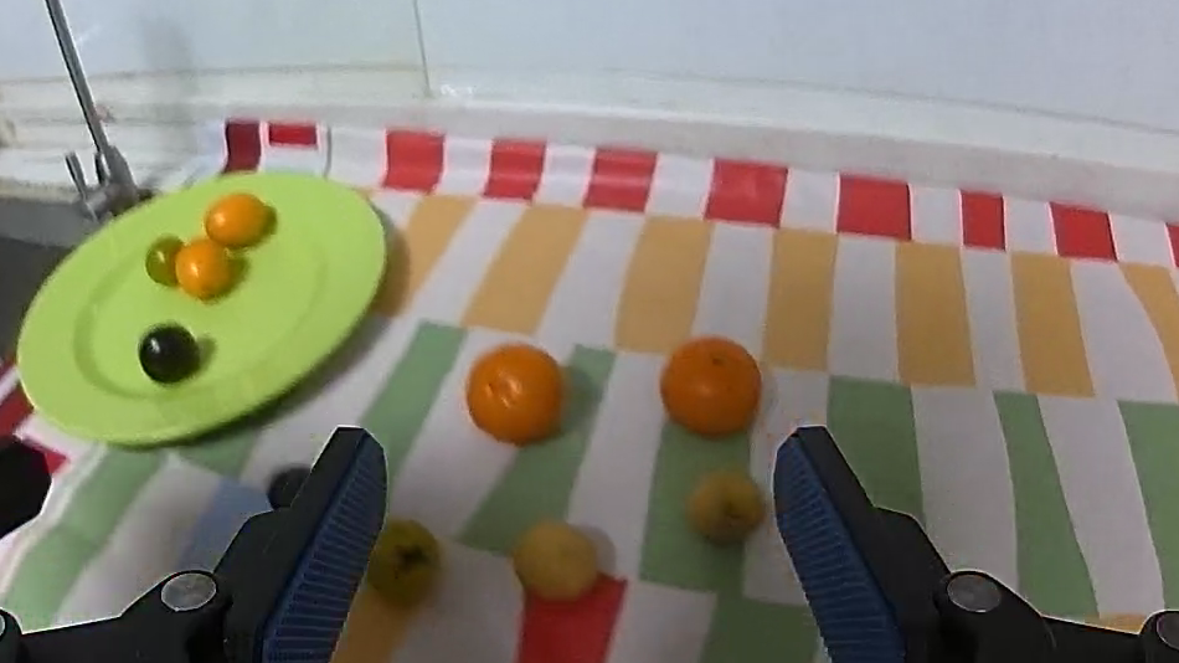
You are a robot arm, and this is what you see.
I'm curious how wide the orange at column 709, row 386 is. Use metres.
Something like 0.040 m.
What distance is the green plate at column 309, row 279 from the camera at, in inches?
Somewhere near 15.3 in.
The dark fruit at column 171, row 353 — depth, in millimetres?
It's roughly 322 mm from the lens.
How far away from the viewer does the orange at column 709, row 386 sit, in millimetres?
I'd estimate 288 mm.
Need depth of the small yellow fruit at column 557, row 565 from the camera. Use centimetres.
It's about 23.7 cm away.
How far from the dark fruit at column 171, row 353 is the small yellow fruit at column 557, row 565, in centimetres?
Best guess: 21.1 cm.
